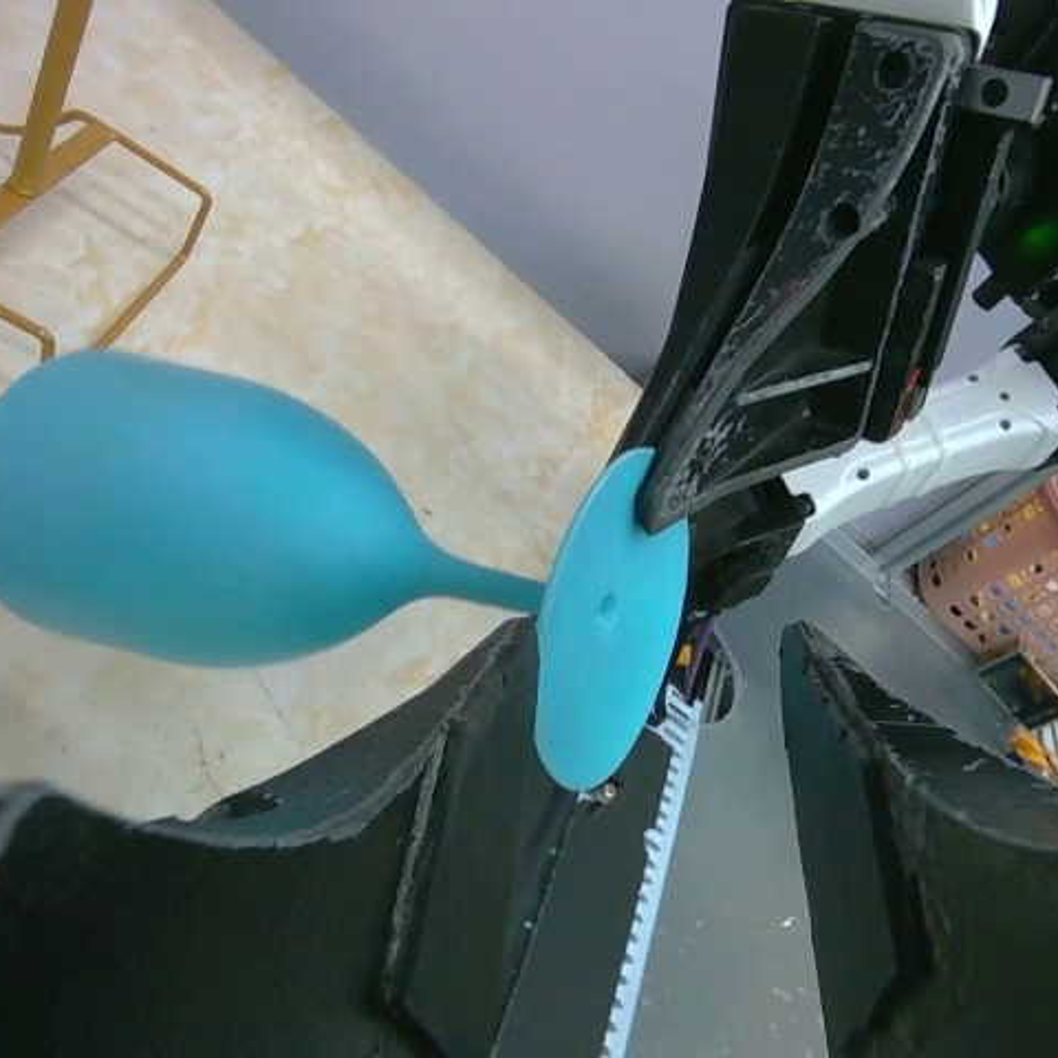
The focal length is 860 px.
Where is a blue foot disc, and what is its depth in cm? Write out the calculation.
Location: (611, 607)
Endpoints: (575, 790), (643, 451)
Apparent size = √((643 - 575)² + (790 - 451)²) = 346 px
True size ≈ 7.2 cm
Distance from the camera = focal length · true size / apparent size = 860 · 7.2 / 346 = 17.9 cm
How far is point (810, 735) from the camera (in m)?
0.116
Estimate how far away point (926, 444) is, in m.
0.487
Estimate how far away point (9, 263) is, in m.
0.409
